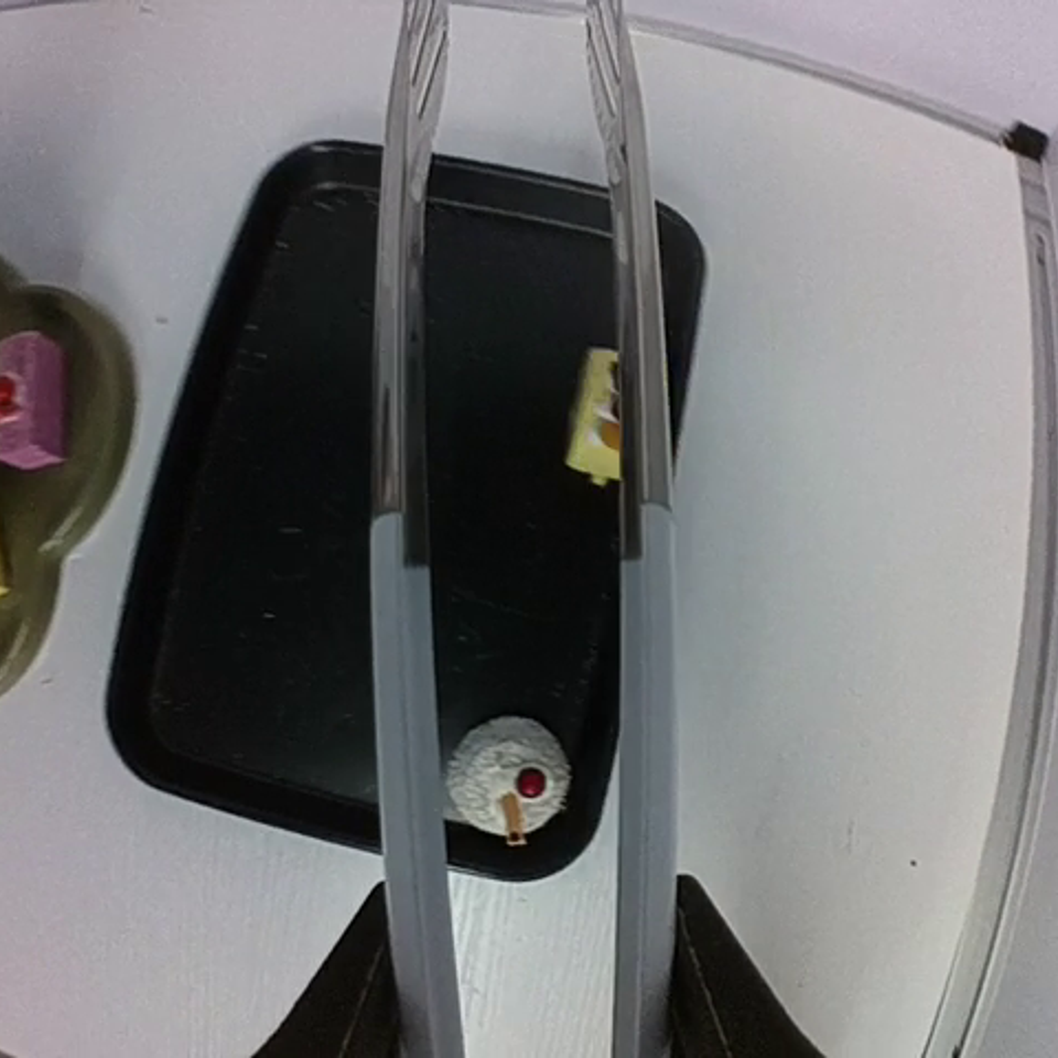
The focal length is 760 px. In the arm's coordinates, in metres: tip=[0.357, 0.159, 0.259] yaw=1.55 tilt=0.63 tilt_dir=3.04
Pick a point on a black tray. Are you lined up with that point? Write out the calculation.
Black tray: at (241, 671)
Spot straight below the gripper: (508, 737)
Offset right in the picture ≈ -0.130 m
Offset up in the picture ≈ 0.028 m
Picture right, in the arm's axes = (cos(yaw), sin(yaw)) = (cos(1.55), sin(1.55)) = (0.021, 1.000)
Picture up, in the arm's axes = (-sin(yaw), cos(yaw)) = (-1.000, 0.021)
Move = offset right · picture right + offset up · picture up = -0.130 · (0.021, 1.000) + 0.028 · (-1.000, 0.021) = (-0.031, -0.129) m
Goal = tip + move = (0.357, 0.159) + (-0.031, -0.129) = (0.326, 0.030) m
Length of the move = √((-0.031)² + (-0.129)²) = 0.133 m
Lined up (within 0.02 m)? 0.133 ≥ 0.02, so no
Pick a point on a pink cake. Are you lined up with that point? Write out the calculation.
Pink cake: at (25, 391)
Spot straight below the gripper: (508, 737)
Offset right in the picture ≈ -0.243 m
Offset up in the picture ≈ 0.162 m
Picture right, in the arm's axes = (cos(yaw), sin(yaw)) = (cos(1.55), sin(1.55)) = (0.021, 1.000)
Picture up, in the arm's axes = (-sin(yaw), cos(yaw)) = (-1.000, 0.021)
Move = offset right · picture right + offset up · picture up = -0.243 · (0.021, 1.000) + 0.162 · (-1.000, 0.021) = (-0.167, -0.240) m
Goal = tip + move = (0.357, 0.159) + (-0.167, -0.240) = (0.190, -0.081) m
Length of the move = √((-0.167)² + (-0.240)²) = 0.292 m
Lined up (within 0.02 m)? 0.292 ≥ 0.02, so no
